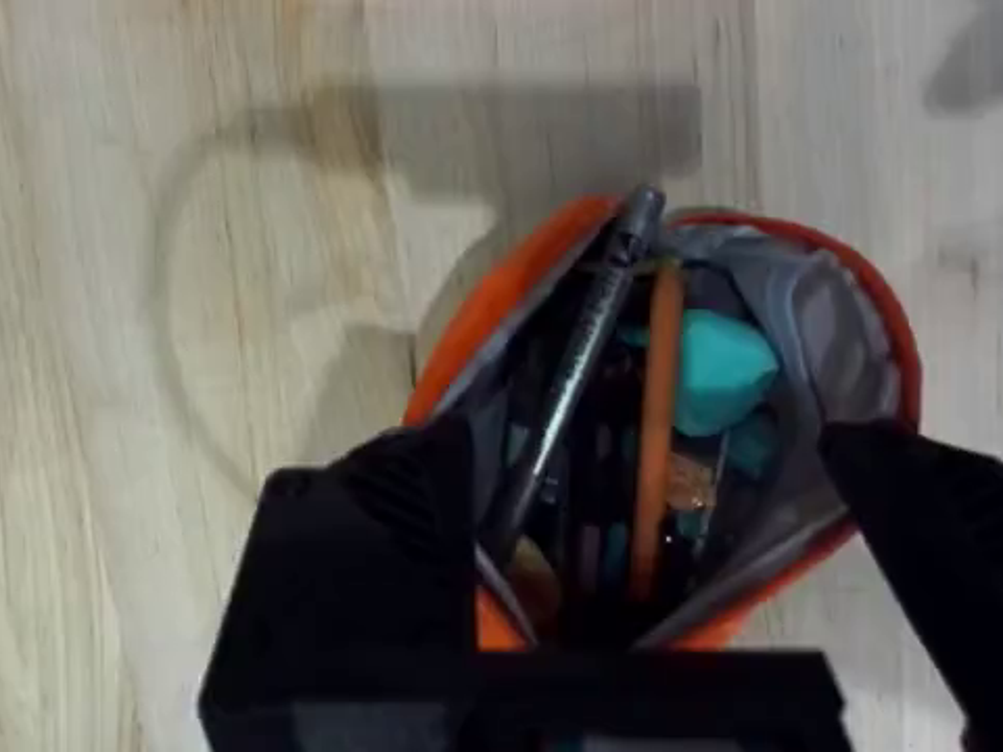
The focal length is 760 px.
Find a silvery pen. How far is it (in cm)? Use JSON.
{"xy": [575, 377], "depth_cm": 25.0}
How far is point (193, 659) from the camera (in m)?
0.32
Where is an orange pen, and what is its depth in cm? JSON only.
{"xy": [661, 418], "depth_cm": 24.7}
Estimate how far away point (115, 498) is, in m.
0.31
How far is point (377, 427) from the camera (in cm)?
29.9
